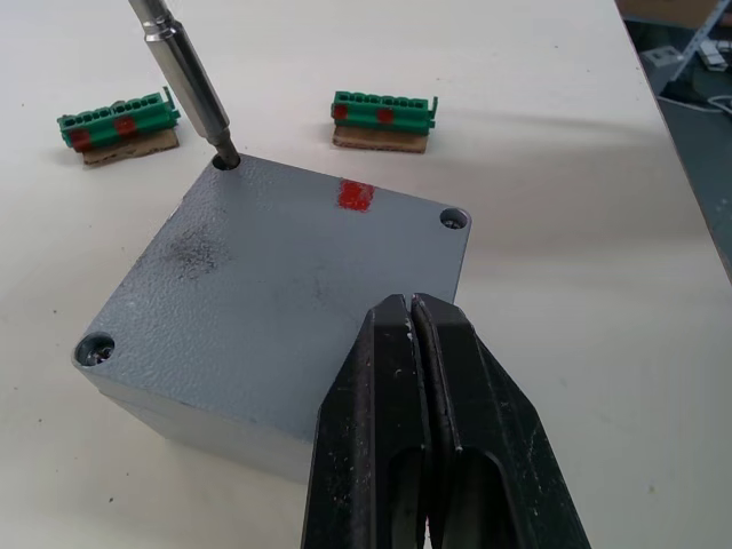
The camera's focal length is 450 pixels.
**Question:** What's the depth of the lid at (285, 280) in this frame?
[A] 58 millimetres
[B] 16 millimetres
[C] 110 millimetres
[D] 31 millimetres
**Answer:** C

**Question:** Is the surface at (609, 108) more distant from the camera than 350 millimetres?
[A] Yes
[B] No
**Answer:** B

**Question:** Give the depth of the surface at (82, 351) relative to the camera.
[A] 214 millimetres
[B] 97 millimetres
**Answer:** B

